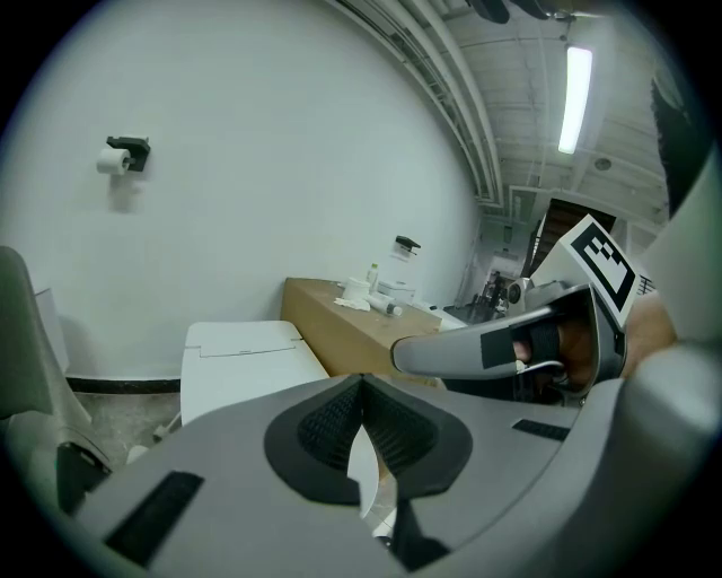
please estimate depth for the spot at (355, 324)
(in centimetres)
Somewhere near 49 cm.
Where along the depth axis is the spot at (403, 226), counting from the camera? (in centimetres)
It's 139 cm away.
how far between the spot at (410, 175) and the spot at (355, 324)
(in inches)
Roughly 54 in in a straight line.
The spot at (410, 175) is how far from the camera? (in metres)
Close to 1.25 m.
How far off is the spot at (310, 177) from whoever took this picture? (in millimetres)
Roughly 768 mm from the viewpoint.
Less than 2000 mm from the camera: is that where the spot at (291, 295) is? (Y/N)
Y.
